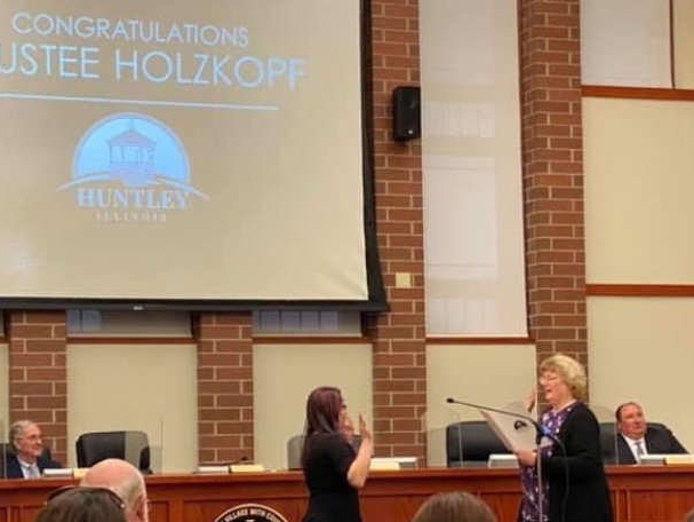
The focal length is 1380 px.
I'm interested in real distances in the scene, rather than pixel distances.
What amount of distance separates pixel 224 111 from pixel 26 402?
92.6 inches

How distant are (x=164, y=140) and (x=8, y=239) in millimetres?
1244

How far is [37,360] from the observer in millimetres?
8886

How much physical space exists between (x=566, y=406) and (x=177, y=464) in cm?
396

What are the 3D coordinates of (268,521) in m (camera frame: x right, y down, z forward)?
(-0.39, 1.30, 6.88)

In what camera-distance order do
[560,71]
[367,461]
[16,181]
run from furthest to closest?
[560,71], [16,181], [367,461]

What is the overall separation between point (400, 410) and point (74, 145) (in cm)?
291

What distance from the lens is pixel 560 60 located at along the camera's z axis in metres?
10.5

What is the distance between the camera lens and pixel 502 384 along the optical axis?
10.2 meters

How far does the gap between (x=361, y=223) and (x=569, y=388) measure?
382 cm

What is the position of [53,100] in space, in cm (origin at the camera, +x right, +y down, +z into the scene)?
(-192, -105, 900)

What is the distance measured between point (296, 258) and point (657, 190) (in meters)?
3.09

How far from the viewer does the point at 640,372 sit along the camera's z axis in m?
10.6

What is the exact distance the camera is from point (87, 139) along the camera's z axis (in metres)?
9.07

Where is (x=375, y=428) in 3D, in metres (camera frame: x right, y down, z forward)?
(0.20, 1.18, 9.70)

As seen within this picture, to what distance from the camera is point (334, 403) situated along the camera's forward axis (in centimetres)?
614

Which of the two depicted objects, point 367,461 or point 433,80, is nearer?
point 367,461

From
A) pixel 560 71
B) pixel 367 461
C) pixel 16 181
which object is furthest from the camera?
pixel 560 71

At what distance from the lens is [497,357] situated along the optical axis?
33.5ft

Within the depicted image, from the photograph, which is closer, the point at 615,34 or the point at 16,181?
the point at 16,181

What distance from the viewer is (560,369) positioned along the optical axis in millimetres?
6030

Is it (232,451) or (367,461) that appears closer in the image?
(367,461)

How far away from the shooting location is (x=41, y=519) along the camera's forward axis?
2.28 metres
